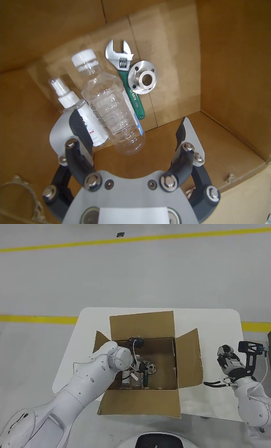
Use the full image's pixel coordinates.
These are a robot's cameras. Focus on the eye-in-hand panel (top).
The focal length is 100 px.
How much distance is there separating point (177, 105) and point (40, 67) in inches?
10.98

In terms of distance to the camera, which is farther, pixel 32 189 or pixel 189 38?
pixel 189 38

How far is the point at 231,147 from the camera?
165 mm

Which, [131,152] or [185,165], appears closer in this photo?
[185,165]

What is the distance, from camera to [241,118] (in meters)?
0.156

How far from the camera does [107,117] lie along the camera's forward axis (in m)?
0.150

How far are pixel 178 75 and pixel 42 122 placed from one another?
0.851 ft

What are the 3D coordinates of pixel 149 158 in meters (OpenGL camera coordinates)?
(0.035, -0.089, -0.199)

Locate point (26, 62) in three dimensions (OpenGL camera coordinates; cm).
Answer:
(-16.0, 7.8, -14.1)

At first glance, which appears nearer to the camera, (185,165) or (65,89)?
(185,165)

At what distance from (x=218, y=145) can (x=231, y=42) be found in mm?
166

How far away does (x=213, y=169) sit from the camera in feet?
0.501

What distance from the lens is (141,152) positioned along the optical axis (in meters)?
0.215

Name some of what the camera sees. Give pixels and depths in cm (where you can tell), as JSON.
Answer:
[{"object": "green-handled wrench", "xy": [121, 61], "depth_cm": 16.6}, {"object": "white spray bottle", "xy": [69, 99], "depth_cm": 16.2}, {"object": "box walls", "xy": [222, 74], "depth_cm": 16.3}, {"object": "metal flange", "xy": [144, 77], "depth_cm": 17.2}, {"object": "clear plastic bottle", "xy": [112, 106]}]

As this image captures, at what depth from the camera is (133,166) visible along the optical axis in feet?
0.645

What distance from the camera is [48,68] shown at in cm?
16.0

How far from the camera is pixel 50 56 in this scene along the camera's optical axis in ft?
0.503

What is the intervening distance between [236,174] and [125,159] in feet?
0.613
